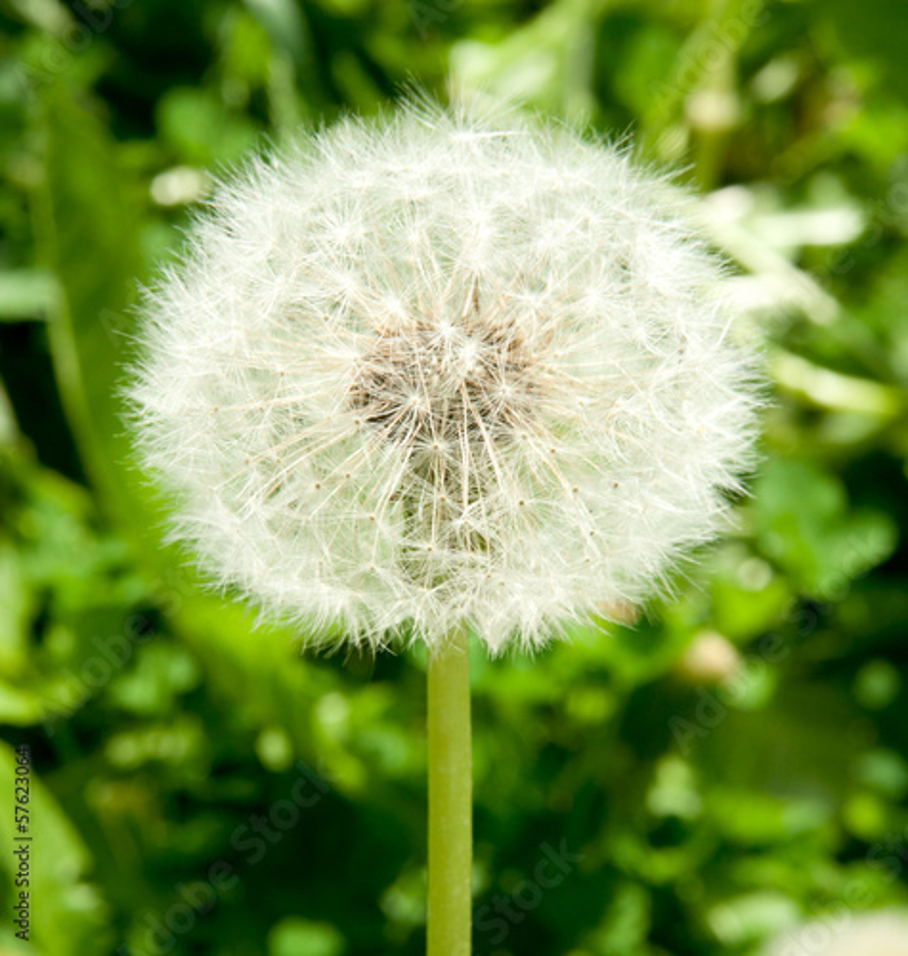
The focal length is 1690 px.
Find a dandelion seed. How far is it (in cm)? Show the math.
Position in the image: (442, 381)
Endpoints: (138, 375), (752, 387)
Apparent size = sqrt((752 - 138)**2 + (387 - 375)**2) = 614 px
Physical size ~ 4.8 cm
Depth = focal length * physical size / apparent size = 1690 * 4.8 / 614 = 13.2 cm
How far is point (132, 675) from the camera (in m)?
0.179
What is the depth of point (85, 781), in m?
0.176
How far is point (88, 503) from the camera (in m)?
0.193
